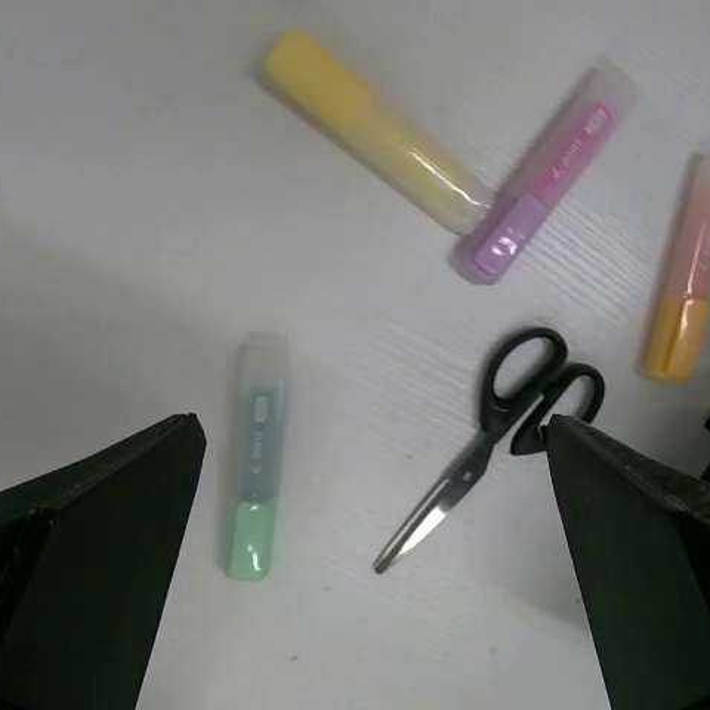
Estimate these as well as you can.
If you nudge a selection box from the orange highlighter at (679, 324) to the green highlighter at (265, 355) on this image using arrow keys, do you press right or left?
left
Could the gripper sweep through the whole left half of the photo and hit the orange highlighter at (679, 324)?
no
Which sideways nudge to the green highlighter at (265, 355) is the risky one with the scissors nearby, right or left from the camera's view?
right
Would turning the camera to the right make the scissors drift toward the edge of the frame?
no
